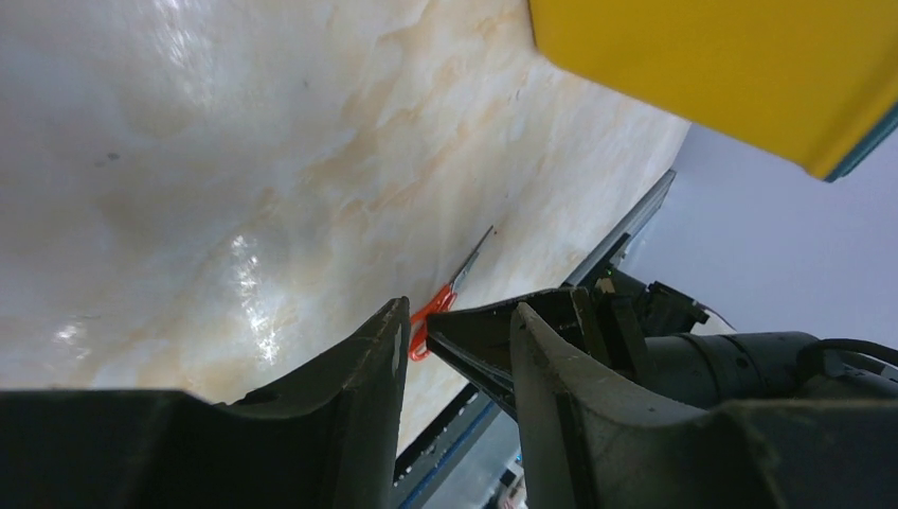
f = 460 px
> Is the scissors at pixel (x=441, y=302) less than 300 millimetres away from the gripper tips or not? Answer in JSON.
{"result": true}
